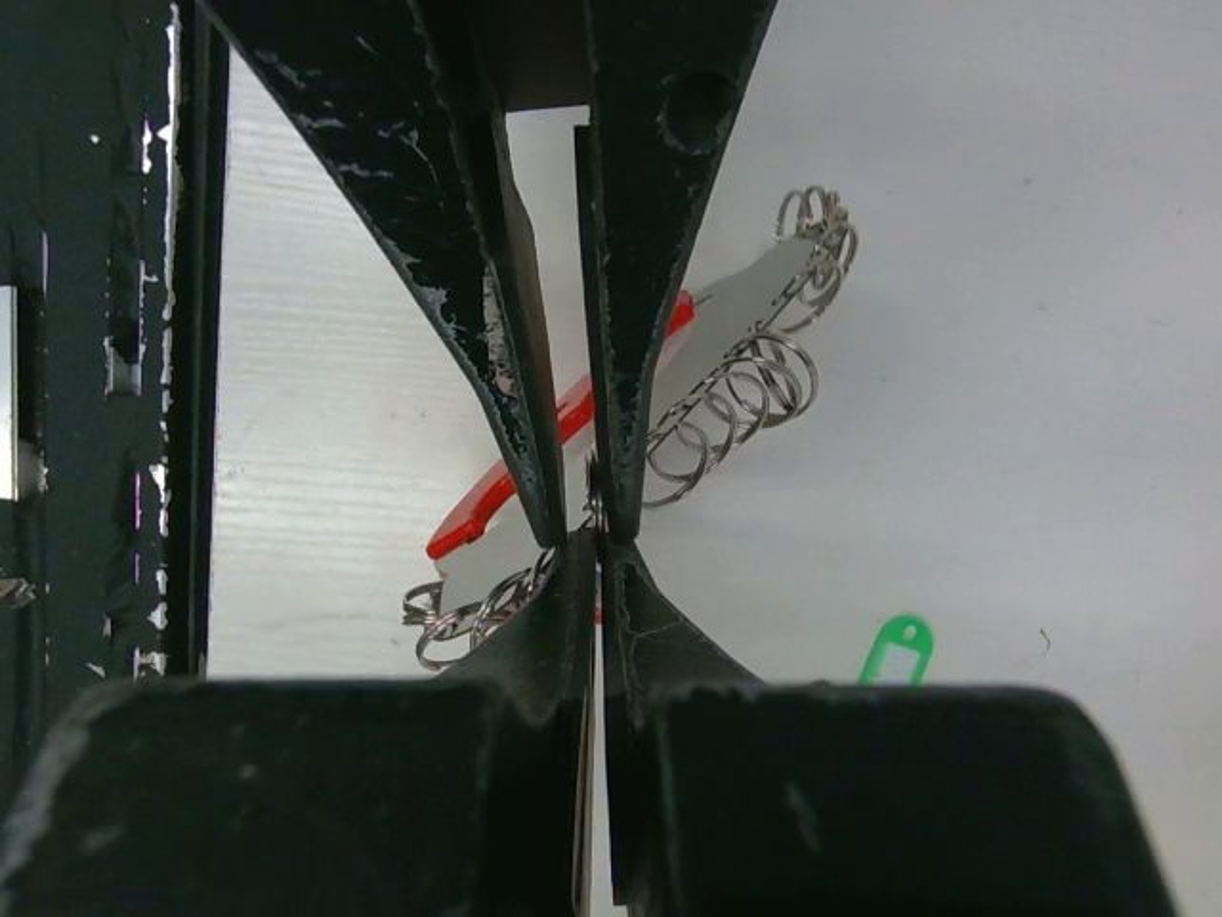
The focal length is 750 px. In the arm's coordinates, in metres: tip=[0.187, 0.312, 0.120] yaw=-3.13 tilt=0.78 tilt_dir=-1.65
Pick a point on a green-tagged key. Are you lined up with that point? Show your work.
Green-tagged key: at (902, 650)
Going straight down, the gripper lands at: (575, 473)
Gap right in the image ≈ 0.120 m
Gap up in the image ≈ -0.067 m
Image right, in the arm's axes = (cos(yaw), sin(yaw)) = (cos(-3.13), sin(-3.13)) = (-1.000, -0.012)
Image up, in the arm's axes = (-sin(yaw), cos(yaw)) = (0.012, -1.000)
Move = gap right · image right + gap up · image up = 0.120 · (-1.000, -0.012) + (-0.067) · (0.012, -1.000) = (-0.121, 0.066) m
Goal = tip + move = (0.187, 0.312) + (-0.121, 0.066) = (0.066, 0.378) m
Length of the move = √((-0.121)² + 0.066²) = 0.138 m
Lined up (within 0.02 m)? 0.138 ≥ 0.02, so no
